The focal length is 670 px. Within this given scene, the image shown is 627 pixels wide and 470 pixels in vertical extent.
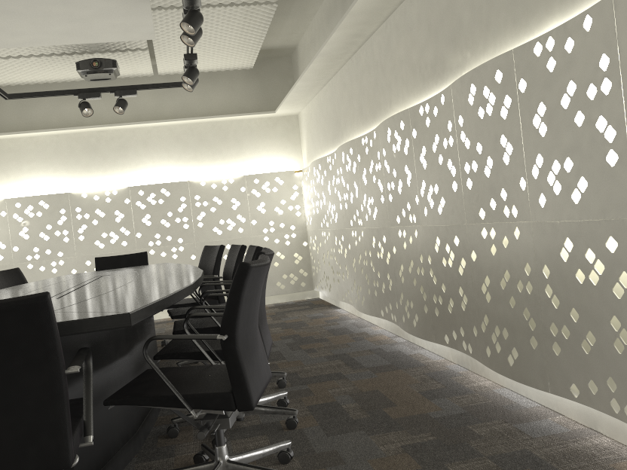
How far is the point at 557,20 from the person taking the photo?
231 centimetres

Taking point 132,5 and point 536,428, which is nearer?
point 536,428

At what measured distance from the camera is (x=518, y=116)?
251 cm

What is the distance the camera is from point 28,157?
6.80m

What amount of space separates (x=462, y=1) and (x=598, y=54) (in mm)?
1148

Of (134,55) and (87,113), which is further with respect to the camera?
(134,55)

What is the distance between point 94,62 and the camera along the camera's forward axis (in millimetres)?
5481

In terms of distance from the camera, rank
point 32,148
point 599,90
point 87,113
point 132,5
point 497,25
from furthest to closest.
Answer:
1. point 32,148
2. point 87,113
3. point 132,5
4. point 497,25
5. point 599,90

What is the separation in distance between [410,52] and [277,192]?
11.7 ft

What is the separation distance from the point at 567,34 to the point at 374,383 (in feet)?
6.33

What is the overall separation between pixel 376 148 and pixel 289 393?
70.0 inches

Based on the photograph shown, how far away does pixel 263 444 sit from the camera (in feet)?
8.67

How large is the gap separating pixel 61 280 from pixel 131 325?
257 centimetres

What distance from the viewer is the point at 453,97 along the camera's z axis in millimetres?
3065

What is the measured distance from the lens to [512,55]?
250cm

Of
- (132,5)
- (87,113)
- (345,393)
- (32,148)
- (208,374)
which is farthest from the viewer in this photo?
(32,148)

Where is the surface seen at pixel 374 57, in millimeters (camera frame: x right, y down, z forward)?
(404, -1167, 4384)

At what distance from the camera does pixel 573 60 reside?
2.15 meters

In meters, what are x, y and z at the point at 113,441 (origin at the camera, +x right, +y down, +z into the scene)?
(-0.74, 0.76, 2.47)

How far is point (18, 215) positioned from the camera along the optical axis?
6.64m

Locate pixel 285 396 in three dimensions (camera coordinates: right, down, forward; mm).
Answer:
(-131, 750, 3107)

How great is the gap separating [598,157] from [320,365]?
2.29 meters

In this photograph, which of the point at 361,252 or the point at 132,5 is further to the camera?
the point at 361,252
